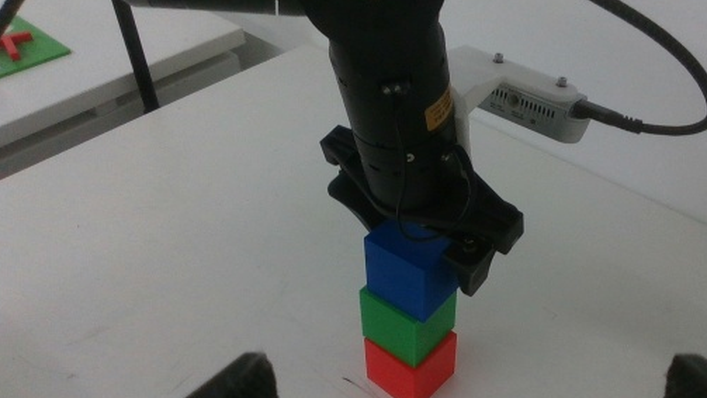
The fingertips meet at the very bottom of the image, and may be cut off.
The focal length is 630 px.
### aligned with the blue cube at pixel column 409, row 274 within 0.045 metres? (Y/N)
N

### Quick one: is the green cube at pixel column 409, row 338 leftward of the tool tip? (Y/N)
Y

